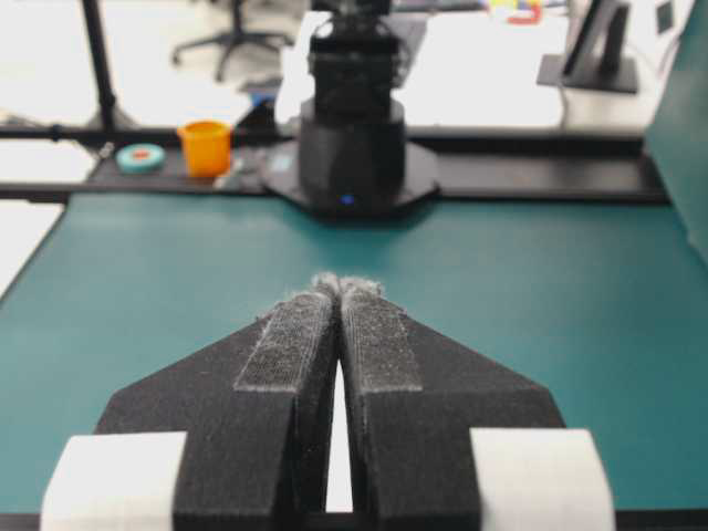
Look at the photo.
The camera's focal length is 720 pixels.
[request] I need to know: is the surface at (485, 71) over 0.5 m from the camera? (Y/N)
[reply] Y.
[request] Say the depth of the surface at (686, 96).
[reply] 0.746 m.
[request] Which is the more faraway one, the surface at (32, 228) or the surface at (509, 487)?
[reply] The surface at (32, 228).
